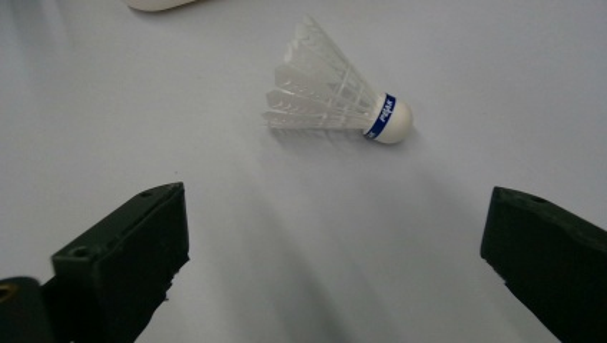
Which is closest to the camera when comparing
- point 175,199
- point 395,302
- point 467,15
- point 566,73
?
point 175,199

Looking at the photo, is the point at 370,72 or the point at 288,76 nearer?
the point at 288,76

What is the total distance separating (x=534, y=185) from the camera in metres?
0.17

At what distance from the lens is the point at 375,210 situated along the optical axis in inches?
6.41

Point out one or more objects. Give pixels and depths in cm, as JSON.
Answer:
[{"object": "shuttlecock", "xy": [337, 107], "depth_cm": 16.1}]

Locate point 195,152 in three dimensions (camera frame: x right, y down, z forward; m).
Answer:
(-0.063, -0.011, 0.183)

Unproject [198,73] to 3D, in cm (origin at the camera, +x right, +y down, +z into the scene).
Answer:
(-7.2, -6.8, 21.5)

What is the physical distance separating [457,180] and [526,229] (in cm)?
10.4

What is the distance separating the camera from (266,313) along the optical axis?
0.461 ft

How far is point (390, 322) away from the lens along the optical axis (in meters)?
0.14

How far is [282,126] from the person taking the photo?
0.565 feet

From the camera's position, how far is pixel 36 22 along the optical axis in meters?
0.25

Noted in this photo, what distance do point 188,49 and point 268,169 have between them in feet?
0.40

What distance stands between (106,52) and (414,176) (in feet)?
0.76

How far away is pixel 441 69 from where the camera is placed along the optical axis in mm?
212

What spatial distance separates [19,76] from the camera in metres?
0.22

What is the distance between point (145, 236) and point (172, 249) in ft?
0.04

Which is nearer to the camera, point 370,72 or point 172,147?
point 172,147
